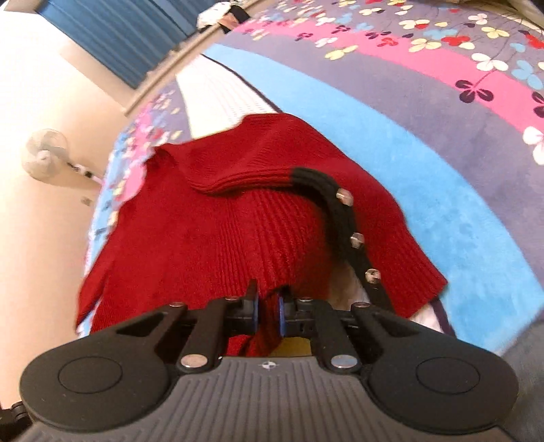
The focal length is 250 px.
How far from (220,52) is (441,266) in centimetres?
126.2

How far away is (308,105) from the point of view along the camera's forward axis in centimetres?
41.3

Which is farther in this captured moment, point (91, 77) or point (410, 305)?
point (91, 77)

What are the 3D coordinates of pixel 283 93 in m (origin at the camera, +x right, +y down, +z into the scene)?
(0.030, -0.281, 0.483)

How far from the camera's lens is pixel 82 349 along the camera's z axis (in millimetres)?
51

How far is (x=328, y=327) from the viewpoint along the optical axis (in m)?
0.074

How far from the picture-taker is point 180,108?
851 millimetres

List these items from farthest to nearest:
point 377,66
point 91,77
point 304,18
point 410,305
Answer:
point 91,77, point 304,18, point 377,66, point 410,305

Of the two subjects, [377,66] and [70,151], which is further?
[70,151]

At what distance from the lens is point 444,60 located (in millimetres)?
292

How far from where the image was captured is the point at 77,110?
1473 mm

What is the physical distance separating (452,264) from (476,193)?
8.4cm

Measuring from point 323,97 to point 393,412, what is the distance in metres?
0.462

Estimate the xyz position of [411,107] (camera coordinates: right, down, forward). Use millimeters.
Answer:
(200, -169, 290)

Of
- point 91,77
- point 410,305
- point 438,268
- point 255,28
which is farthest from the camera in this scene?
point 91,77

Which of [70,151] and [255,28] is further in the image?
[70,151]

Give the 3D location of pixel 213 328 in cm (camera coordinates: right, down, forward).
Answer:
(-1.7, 3.1, 7.3)

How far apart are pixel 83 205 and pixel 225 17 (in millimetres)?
1947

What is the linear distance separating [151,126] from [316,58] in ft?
2.585

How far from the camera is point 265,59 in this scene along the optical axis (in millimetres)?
657

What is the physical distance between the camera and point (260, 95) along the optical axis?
53.6cm

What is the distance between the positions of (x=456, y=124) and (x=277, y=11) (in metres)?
1.237

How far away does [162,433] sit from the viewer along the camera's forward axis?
0.105 ft
